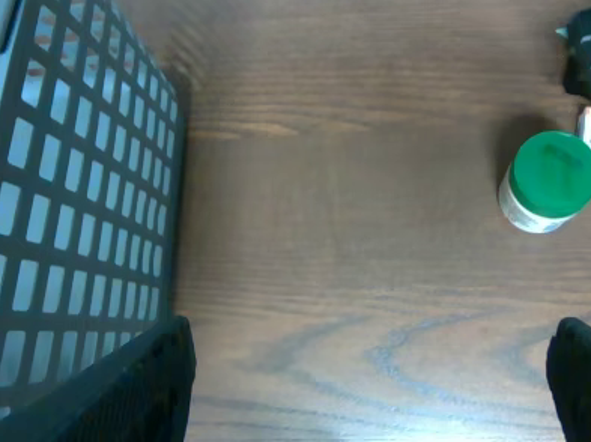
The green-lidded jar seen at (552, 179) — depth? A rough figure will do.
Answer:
37 centimeters, roughly.
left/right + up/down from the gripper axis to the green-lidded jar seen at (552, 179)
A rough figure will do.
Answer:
Go 14 centimeters right and 9 centimeters down.
